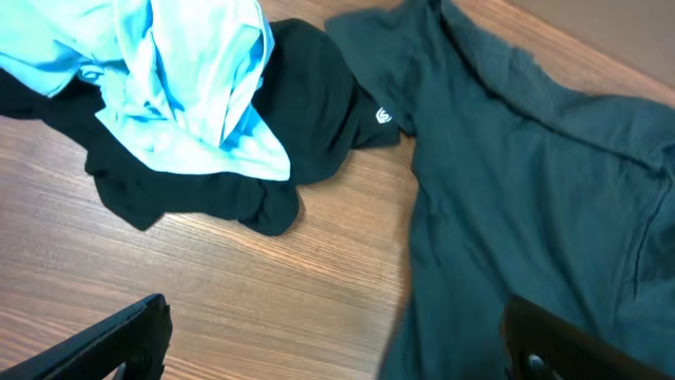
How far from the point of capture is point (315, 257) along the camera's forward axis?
14.34 inches

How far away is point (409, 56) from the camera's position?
375 mm

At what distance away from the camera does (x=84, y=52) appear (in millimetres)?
256

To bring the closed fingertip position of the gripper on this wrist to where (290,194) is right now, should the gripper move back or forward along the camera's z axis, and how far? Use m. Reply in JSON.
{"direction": "forward", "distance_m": 0.247}

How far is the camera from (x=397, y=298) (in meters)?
0.38

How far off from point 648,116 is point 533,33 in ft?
0.59

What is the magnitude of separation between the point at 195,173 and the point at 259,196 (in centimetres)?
6.0

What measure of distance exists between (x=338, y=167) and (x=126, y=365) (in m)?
0.28

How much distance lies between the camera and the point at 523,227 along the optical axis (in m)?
0.40

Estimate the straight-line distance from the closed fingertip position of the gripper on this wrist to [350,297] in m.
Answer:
0.29

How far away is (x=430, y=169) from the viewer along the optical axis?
38.8 centimetres

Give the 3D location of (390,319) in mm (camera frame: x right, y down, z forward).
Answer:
(59, 142, 377)

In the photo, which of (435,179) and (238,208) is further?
(435,179)

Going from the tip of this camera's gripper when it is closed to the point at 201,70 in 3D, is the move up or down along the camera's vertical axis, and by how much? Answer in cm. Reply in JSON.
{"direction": "up", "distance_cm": 13.1}

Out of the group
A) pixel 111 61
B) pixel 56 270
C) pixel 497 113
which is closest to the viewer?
pixel 111 61

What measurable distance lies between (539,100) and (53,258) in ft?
1.79

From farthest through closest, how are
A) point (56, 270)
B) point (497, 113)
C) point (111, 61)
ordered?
point (497, 113) > point (56, 270) > point (111, 61)

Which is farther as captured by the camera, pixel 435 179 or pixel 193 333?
pixel 435 179

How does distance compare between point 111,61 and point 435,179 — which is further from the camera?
point 435,179

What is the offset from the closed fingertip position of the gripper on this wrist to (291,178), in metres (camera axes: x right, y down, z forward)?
(-0.045, -0.046, 0.246)

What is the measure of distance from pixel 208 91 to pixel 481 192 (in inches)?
12.23

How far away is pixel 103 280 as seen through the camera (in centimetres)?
32.8

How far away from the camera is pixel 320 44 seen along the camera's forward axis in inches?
13.38

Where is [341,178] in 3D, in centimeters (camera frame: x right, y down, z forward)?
(0.4, -1.3, 37.1)

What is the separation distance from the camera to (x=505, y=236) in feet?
1.31

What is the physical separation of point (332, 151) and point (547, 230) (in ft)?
0.91

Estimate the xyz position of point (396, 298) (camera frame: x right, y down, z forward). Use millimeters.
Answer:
(65, 119, 379)
